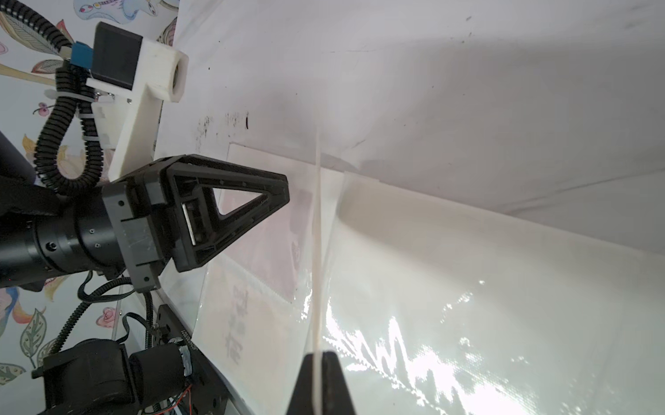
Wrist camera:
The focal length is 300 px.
**Question:** farther from camera: pixel (152,329) or pixel (369,403)?
**Answer:** pixel (152,329)

**Question:** For my depth test, please say which of pixel (22,224) and pixel (647,345) is the farther object.
**Answer:** pixel (22,224)

**Question:** Is pixel (109,234) out past 100 millimetres from the camera?
**Answer:** yes

**Question:** In this picture, how far from the camera is pixel (230,319)? Report lengths in millimetres.
**Answer:** ~329 millimetres

**Question:** How far is it from pixel (68,397) over to pixel (647,345)? Report lengths in millimetres.
**Answer:** ~440 millimetres

**Question:** Pixel (68,397) is less than 560 millimetres from camera, true?
**Answer:** yes

